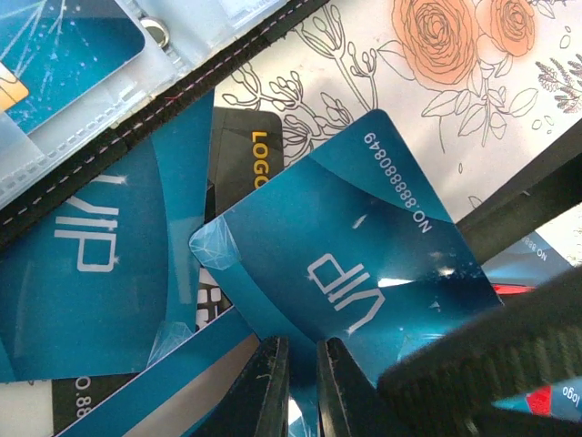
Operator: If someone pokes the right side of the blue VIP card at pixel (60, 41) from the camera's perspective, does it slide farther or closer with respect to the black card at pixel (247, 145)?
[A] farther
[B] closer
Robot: [A] farther
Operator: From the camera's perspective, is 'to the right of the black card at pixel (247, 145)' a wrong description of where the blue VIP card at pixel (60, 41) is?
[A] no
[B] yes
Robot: [B] yes
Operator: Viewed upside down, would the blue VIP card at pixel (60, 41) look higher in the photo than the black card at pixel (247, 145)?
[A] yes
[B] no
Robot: [B] no
